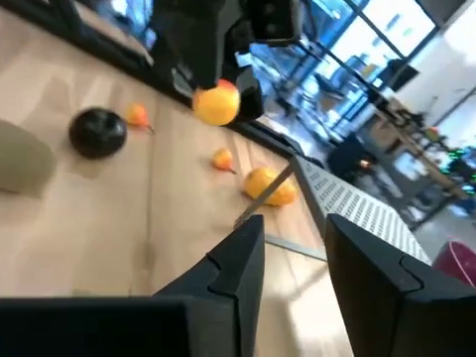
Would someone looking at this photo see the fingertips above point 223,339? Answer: Yes.
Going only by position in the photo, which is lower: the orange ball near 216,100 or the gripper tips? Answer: In the photo, the gripper tips appear lower than the orange ball near 216,100.
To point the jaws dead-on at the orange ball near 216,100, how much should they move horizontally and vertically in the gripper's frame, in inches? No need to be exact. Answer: You'd move 2 in left and 1 in up.
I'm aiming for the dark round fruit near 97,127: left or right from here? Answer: Left.
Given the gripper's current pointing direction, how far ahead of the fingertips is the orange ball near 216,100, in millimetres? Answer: 122 mm from the fingertips.
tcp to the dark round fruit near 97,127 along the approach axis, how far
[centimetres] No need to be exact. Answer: Still 25 cm.
